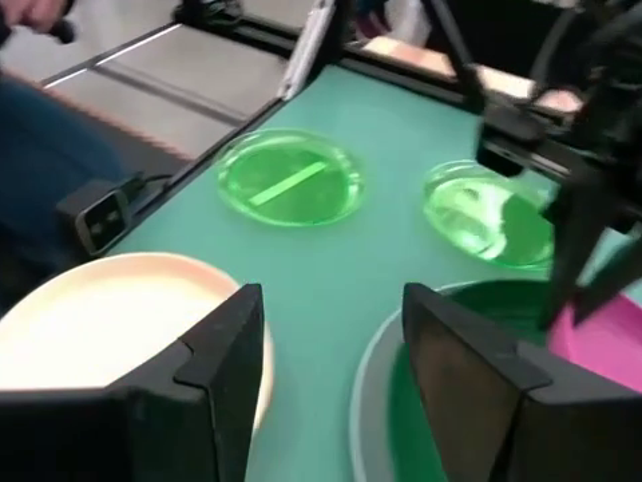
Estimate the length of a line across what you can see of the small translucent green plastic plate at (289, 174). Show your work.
Real size ≈ 15.4 cm
Edges: (220, 178), (360, 178)
Size in pixels = 360 − 220 = 140 px
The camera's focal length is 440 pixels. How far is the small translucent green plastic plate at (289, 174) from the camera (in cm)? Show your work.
Depth = focal length × real size / size in pixels = 440 × 15.4 / 140 = 48.4 cm
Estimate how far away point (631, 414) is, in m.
0.04
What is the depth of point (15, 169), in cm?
53.8
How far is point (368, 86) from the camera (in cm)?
65.5
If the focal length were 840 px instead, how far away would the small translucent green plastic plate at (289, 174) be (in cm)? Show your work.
Depth = focal length × real size / size in pixels = 840 × 15.4 / 140 = 92.4 cm
